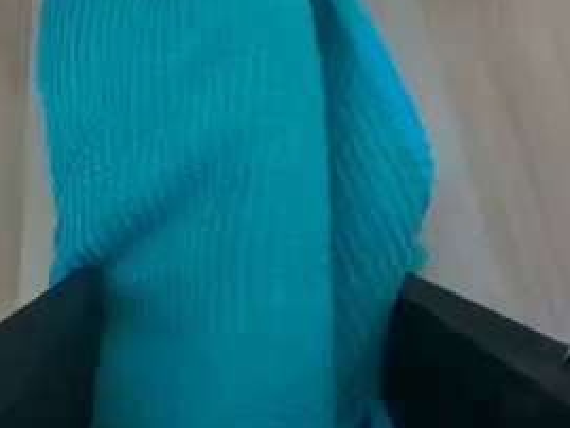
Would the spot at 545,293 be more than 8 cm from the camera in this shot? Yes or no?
Yes.
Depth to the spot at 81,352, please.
8.7 cm.
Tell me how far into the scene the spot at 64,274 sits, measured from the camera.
10.5 cm.
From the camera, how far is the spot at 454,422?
8.8 cm.
